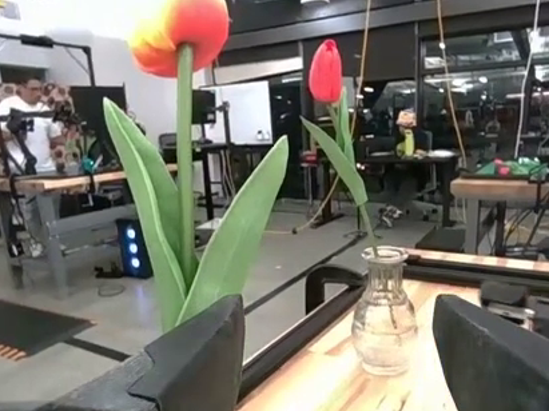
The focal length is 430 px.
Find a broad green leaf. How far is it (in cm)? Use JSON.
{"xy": [229, 258], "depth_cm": 12.3}
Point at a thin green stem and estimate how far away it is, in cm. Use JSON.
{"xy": [183, 52], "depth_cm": 12.9}
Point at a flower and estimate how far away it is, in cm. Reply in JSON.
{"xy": [190, 19], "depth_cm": 12.7}
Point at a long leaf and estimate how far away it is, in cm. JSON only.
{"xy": [166, 264], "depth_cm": 12.0}
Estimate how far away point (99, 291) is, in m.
3.206
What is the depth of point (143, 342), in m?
2.410
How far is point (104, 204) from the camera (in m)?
3.792
